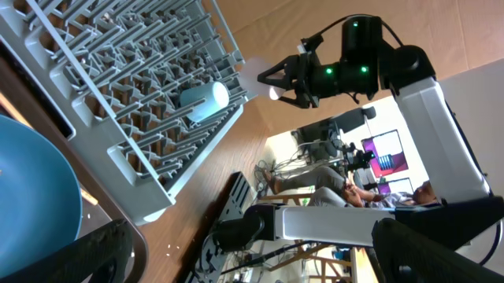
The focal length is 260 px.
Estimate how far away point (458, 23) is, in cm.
69.6
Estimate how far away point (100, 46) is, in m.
0.40
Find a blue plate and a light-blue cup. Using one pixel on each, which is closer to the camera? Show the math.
Blue plate: at (41, 200), depth ≈ 29.0 cm
Light-blue cup: at (213, 90), depth ≈ 51.8 cm
Comparison: 29.0 < 51.8
Closer: blue plate
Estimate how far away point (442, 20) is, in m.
0.70
